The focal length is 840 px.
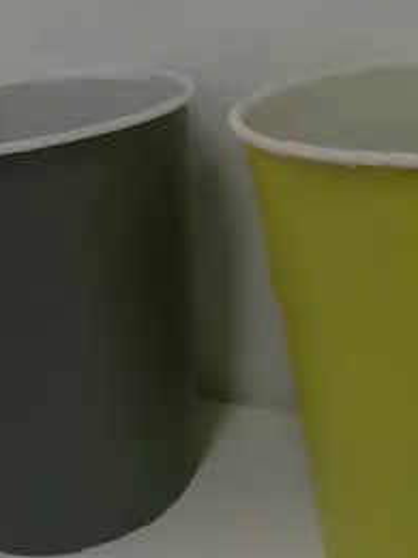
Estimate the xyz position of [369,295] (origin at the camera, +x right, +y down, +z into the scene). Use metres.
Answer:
(0.058, 0.005, 0.311)

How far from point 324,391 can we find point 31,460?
0.550ft

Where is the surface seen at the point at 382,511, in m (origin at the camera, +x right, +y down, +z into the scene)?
(0.071, 0.094, 0.364)

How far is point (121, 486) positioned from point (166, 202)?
0.155 m

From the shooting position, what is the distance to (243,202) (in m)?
0.529

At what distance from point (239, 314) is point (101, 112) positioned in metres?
0.161

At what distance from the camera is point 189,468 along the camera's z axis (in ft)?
1.687

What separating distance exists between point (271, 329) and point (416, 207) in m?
0.288

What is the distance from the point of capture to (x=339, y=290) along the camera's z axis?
0.320 metres

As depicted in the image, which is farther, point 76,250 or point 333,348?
point 76,250

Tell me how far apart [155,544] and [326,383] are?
0.552 feet

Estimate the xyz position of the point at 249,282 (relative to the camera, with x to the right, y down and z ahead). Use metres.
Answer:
(0.026, 0.001, 0.553)

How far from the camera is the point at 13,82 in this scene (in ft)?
1.755

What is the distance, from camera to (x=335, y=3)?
0.446 meters

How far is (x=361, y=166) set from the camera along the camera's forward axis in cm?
28.2

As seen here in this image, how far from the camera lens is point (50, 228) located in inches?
15.06

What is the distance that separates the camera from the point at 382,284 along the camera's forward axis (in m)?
0.304

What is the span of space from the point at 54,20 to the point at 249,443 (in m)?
0.294

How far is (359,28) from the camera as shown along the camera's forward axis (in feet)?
1.470
